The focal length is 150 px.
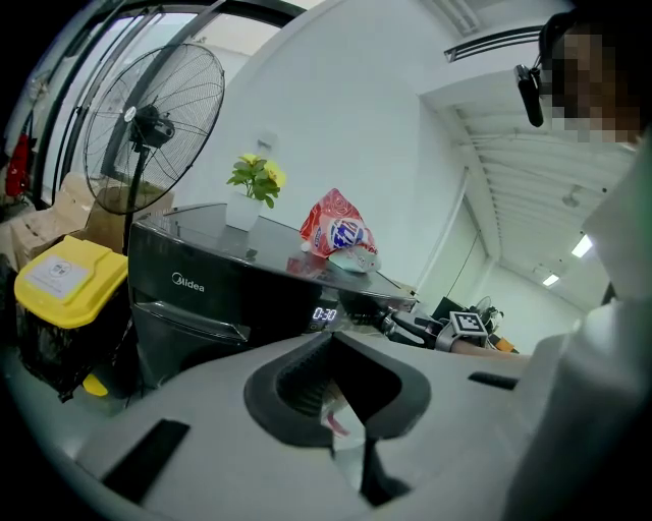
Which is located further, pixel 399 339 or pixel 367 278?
pixel 367 278

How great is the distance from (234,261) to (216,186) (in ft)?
2.711

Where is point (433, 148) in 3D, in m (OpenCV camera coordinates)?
(1.025, -1.078, 1.133)

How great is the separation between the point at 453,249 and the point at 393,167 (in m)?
2.063

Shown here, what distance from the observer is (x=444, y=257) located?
2127 millimetres

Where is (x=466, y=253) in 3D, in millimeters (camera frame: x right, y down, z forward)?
(2839, -86, 2546)

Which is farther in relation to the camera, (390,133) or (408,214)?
(408,214)

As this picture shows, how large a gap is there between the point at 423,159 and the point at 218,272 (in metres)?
1.678

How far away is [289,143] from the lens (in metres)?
0.755

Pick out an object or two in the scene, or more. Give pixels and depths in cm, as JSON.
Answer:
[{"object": "lit display", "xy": [324, 315], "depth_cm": 24.0}]

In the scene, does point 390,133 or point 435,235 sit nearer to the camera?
point 390,133

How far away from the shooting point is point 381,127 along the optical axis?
2.933 ft

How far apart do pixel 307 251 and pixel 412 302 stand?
0.307 meters

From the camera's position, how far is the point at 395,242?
1.355 metres

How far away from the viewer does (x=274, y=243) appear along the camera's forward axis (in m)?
0.306

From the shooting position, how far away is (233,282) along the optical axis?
0.570ft

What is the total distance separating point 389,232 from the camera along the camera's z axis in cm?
127.8

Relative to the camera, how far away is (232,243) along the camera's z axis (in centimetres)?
20.6
